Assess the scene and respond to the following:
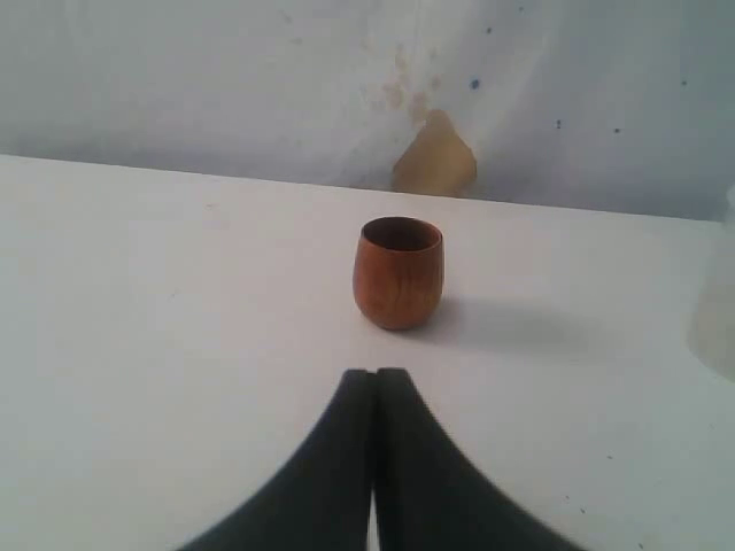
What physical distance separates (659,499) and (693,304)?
0.830 feet

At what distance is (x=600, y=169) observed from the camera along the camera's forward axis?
0.720 metres

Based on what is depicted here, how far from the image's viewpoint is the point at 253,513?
0.067m

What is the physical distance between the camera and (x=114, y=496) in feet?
1.012

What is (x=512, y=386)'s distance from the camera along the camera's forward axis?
40.7cm

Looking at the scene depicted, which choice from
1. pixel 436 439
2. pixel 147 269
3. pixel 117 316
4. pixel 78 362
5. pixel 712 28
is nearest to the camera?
pixel 436 439

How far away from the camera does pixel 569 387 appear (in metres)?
0.409

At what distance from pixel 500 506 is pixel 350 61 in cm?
67.4

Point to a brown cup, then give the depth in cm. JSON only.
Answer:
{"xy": [399, 273], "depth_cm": 42.2}

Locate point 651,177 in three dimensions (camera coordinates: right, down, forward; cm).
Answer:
(36.0, -9.2, 71.7)

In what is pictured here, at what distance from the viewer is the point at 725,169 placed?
70.2cm

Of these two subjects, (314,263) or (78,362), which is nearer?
(78,362)

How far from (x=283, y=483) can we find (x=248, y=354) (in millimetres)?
359

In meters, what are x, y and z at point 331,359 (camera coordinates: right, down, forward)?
(-0.026, 0.082, 0.421)

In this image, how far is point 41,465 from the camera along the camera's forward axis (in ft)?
1.062

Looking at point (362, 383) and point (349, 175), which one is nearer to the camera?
point (362, 383)

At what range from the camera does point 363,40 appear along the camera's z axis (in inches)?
26.63
